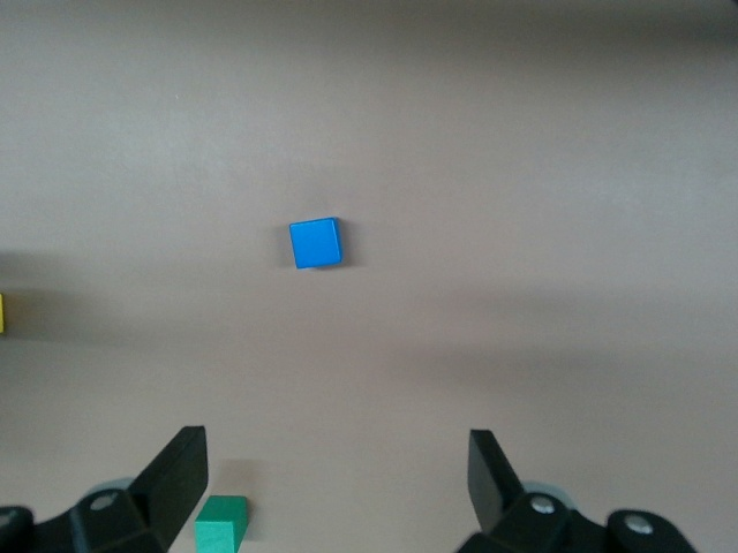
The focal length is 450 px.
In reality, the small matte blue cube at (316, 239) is 0.051 m wide.
